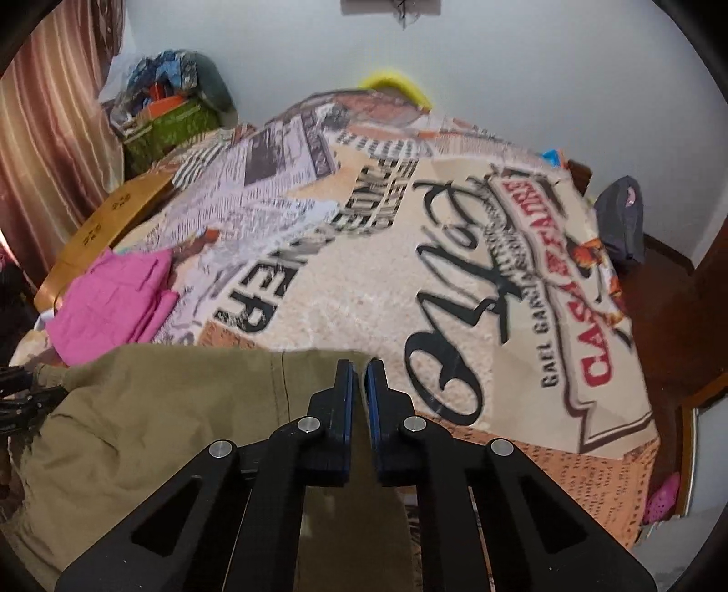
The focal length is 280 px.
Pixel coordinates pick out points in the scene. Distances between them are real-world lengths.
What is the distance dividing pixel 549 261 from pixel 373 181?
237 mm

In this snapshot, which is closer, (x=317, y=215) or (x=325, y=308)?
(x=325, y=308)

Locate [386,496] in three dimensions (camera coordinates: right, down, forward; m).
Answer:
(0.014, 0.088, 0.105)

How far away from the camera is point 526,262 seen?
0.654 feet

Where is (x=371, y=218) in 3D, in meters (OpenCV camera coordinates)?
(0.018, -0.091, 0.298)

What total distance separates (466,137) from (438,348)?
15.18 inches

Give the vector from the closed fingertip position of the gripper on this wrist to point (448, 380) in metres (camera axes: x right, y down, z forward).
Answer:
(0.055, 0.011, 0.030)

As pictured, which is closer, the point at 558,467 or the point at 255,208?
the point at 558,467

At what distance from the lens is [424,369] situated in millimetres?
162

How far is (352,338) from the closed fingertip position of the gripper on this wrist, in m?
0.045

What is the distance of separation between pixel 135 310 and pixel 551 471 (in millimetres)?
402

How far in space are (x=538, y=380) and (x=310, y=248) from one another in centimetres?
20.0

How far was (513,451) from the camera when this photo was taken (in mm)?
61

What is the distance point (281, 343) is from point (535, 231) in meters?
0.246

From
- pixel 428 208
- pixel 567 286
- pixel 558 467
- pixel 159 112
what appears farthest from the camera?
pixel 159 112

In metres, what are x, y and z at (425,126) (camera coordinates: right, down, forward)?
(0.123, -0.310, 0.416)

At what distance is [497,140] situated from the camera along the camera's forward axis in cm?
36.8

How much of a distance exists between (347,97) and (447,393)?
584 millimetres

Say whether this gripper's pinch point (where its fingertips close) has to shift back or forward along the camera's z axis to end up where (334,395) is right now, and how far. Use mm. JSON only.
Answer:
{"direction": "back", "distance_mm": 37}

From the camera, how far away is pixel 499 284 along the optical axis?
0.189 metres

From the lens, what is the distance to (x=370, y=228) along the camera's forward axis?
279 mm

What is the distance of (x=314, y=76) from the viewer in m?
1.017

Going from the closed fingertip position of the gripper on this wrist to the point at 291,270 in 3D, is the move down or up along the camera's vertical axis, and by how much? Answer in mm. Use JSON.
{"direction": "up", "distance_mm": 59}

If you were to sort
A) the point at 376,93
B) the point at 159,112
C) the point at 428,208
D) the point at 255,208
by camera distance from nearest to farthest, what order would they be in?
the point at 428,208 < the point at 255,208 < the point at 376,93 < the point at 159,112

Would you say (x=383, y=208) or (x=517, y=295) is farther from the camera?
(x=383, y=208)

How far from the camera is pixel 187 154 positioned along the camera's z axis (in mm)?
740

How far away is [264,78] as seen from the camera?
1.056 metres
